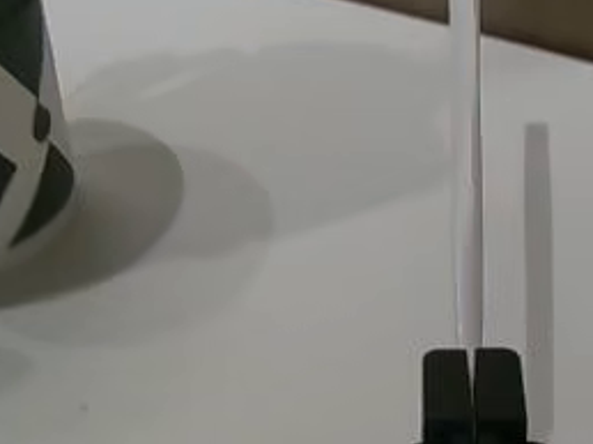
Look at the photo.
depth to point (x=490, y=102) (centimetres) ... 34.5
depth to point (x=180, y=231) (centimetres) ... 31.0
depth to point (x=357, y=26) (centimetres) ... 39.0
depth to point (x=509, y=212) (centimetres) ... 30.4
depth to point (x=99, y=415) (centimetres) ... 26.1
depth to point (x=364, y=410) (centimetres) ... 25.6
